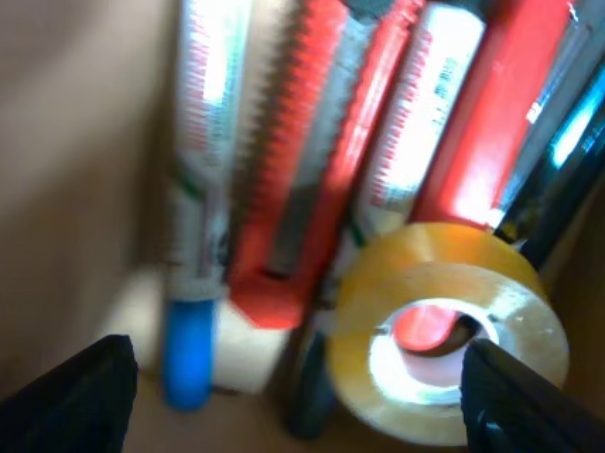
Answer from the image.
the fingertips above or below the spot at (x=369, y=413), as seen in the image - above
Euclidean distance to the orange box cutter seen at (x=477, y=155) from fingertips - 65 millimetres
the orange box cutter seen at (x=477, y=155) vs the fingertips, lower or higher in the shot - higher
